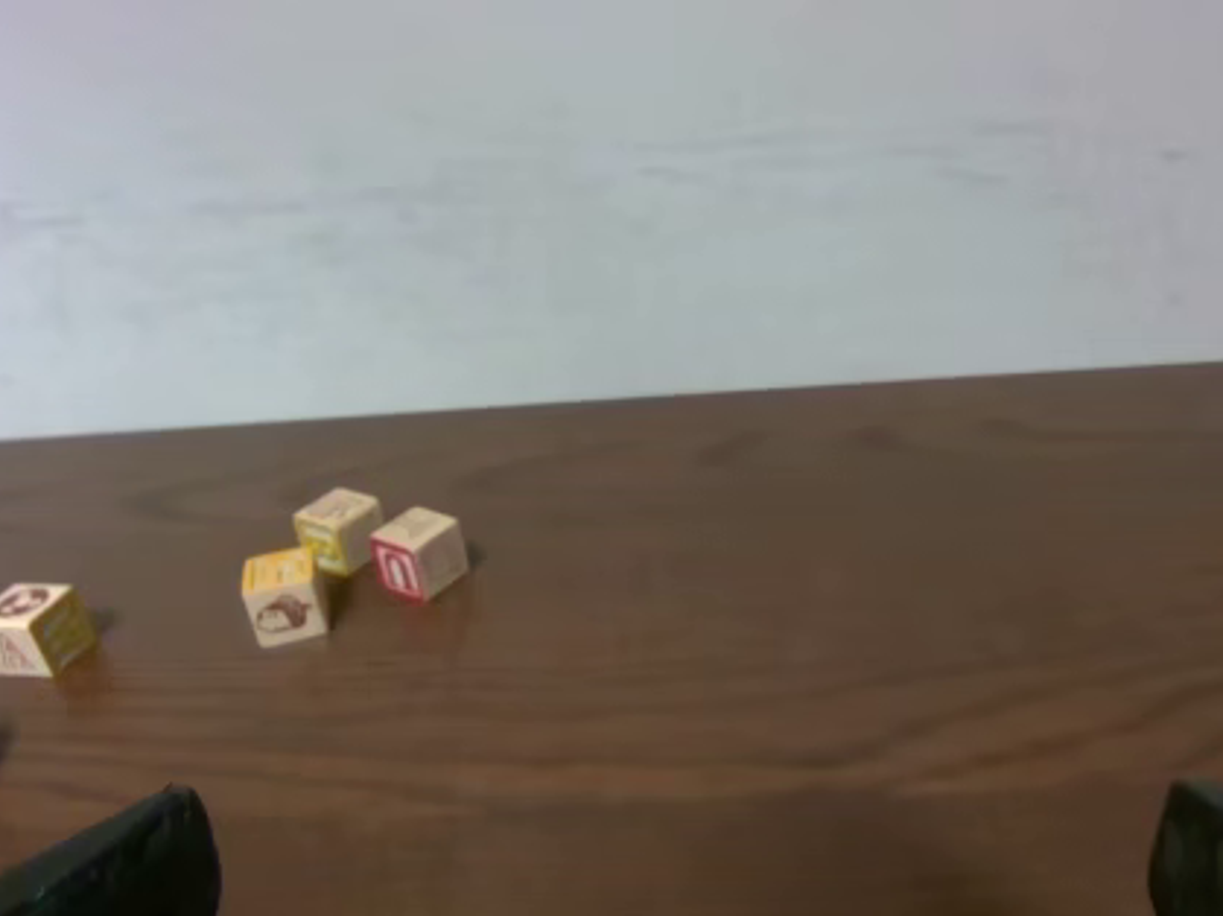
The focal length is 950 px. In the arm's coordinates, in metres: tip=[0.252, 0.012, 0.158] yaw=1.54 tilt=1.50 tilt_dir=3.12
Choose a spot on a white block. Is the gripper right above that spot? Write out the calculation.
White block: at (36, 625)
Spot straight below the gripper: below the picture
Offset right in the picture ≈ -0.282 m
Offset up in the picture ≈ 0.256 m
Picture right, in the arm's axes = (cos(yaw), sin(yaw)) = (cos(1.54), sin(1.54)) = (0.031, 1.000)
Picture up, in the arm's axes = (-sin(yaw), cos(yaw)) = (-1.000, 0.031)
Move = offset right × picture right + offset up × picture up = -0.282 × (0.031, 1.000) + 0.256 × (-1.000, 0.031) = (-0.265, -0.274) m
Target = tip + move = (0.252, 0.012) + (-0.265, -0.274) = (-0.013, -0.262) m
Length of the move = √((-0.265)² + (-0.274)²) = 0.381 m
Lined up (within 0.02 m)? 0.381 ≥ 0.02, so no
